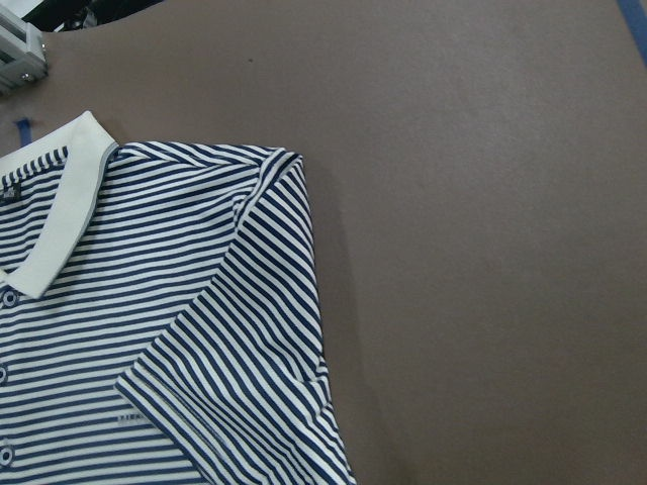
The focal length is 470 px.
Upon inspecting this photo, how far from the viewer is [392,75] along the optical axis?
0.921ft

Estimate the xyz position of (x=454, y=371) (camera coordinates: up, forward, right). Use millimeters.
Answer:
(-65, 232, 64)

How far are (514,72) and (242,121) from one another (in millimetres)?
166

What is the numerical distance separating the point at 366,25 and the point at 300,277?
165 mm

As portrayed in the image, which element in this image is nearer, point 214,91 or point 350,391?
point 350,391

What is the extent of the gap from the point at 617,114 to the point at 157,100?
28.4cm

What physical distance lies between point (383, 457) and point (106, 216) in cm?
22.5

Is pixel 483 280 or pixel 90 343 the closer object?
pixel 483 280

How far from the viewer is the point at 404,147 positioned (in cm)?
26.8

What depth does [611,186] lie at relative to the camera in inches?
9.14

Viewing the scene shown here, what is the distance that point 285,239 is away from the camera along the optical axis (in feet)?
0.847

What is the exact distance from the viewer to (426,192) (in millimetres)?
258

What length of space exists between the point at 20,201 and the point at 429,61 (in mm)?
294

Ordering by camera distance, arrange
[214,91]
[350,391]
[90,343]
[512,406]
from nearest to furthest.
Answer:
1. [512,406]
2. [350,391]
3. [90,343]
4. [214,91]

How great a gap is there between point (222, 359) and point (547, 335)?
0.167 m

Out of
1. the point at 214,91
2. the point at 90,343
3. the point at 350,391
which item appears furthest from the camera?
the point at 214,91

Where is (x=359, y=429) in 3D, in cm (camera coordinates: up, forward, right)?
(-9.7, 23.9, 1.8)

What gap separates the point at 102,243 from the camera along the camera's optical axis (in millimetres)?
305

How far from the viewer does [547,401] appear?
8.58 inches

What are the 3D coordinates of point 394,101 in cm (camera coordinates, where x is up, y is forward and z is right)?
(8.2, 27.6, 4.1)

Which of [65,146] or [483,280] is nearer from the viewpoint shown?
[483,280]

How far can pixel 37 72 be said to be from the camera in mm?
350

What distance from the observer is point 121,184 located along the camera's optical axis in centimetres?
31.1
